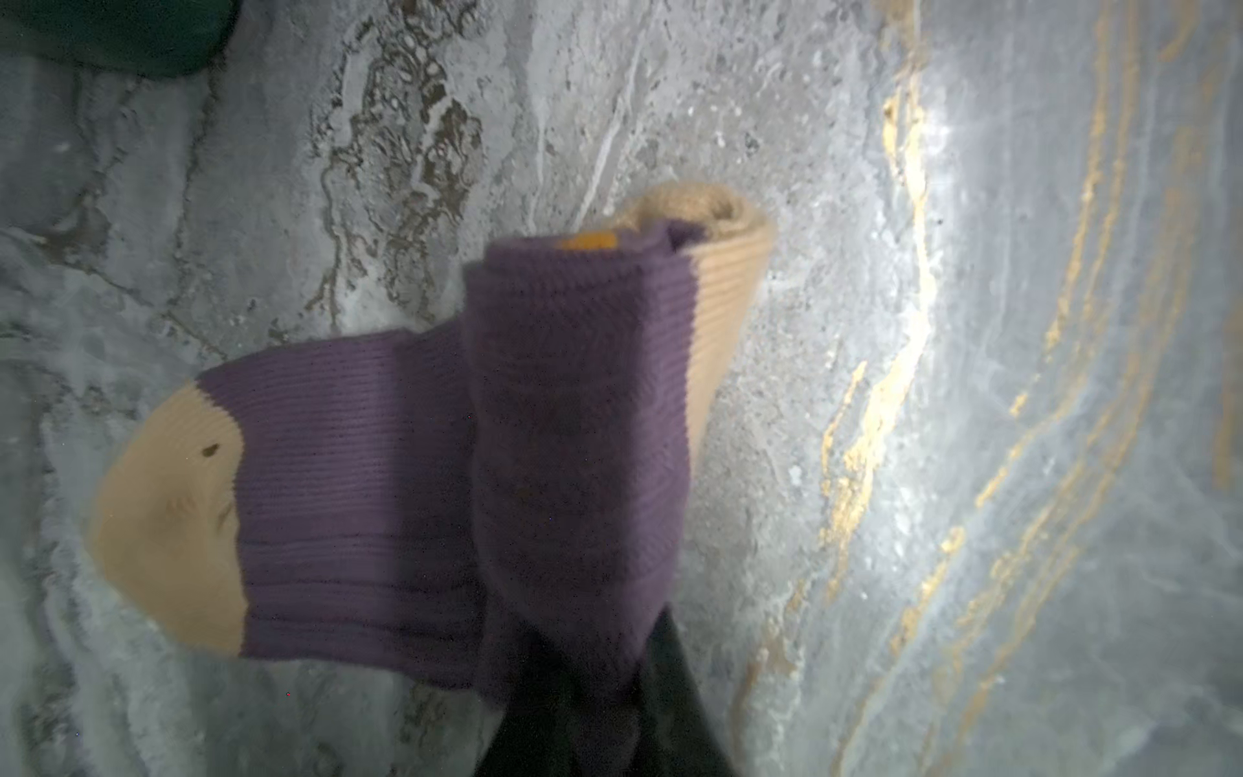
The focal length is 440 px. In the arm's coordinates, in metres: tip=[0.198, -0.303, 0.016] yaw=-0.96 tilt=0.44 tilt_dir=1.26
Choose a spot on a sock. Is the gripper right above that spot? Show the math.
Sock: at (282, 522)
Where the gripper would land: (624, 579)
Error right in the picture: about -0.091 m
Error up in the picture: about 0.009 m
Picture right, in the arm's axes = (cos(yaw), sin(yaw)) = (cos(-0.96), sin(-0.96)) = (0.574, -0.819)
Picture up, in the arm's axes = (-sin(yaw), cos(yaw)) = (0.819, 0.574)
Move = error right * picture right + error up * picture up = -0.091 * (0.574, -0.819) + 0.009 * (0.819, 0.574) = (-0.045, 0.080) m
New position = tip + move = (0.198, -0.303) + (-0.045, 0.080) = (0.153, -0.223) m
Distance to move = sqrt((-0.045)^2 + 0.080^2) = 0.092 m
Lined up (within 0.02 m)? 0.092 >= 0.02, so no
